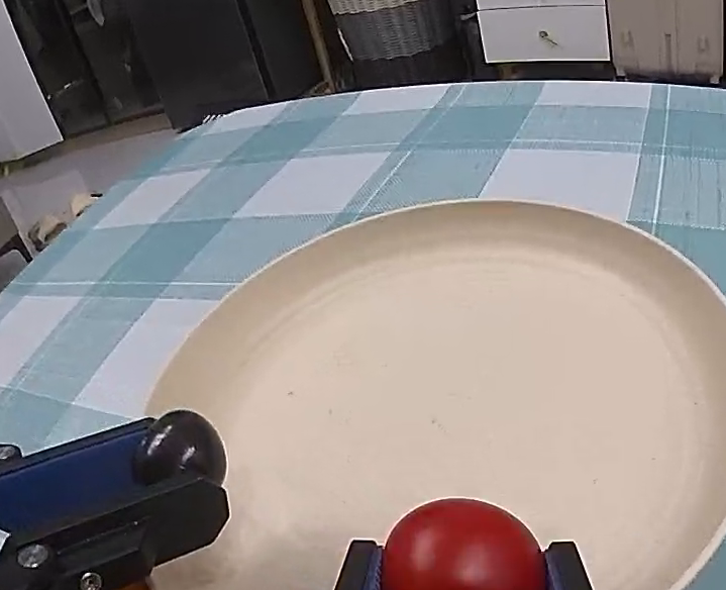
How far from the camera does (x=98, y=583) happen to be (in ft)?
0.345

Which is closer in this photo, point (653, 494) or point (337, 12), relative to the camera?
point (653, 494)

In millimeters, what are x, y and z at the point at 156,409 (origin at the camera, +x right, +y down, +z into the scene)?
(-78, 39, 218)

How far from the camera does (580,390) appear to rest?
0.199m

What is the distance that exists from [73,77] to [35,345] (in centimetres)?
282.8

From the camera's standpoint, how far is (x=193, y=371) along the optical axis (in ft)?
0.773

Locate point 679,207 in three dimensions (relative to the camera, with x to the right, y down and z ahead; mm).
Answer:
(157, -50, 284)

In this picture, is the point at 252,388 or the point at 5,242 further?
the point at 5,242

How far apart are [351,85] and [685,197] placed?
1916 mm

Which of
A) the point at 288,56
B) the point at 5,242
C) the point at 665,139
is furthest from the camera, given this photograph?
the point at 288,56

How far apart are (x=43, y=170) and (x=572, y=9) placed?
265.2 centimetres

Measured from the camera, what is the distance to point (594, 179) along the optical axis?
1.067 ft

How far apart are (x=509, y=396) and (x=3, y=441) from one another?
0.266 meters

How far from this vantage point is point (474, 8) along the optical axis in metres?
1.848

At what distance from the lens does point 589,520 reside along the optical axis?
0.161 m

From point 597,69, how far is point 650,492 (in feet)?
5.922

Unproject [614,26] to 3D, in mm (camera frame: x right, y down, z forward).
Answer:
(670, -796, 1549)

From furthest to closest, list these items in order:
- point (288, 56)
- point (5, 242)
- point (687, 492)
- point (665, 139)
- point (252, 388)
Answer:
point (288, 56) > point (5, 242) > point (665, 139) > point (252, 388) > point (687, 492)

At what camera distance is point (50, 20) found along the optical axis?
246.6 cm

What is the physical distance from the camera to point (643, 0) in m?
1.457

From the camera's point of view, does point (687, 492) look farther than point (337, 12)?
No

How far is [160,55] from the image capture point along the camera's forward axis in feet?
7.249

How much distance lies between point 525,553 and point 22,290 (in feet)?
1.480
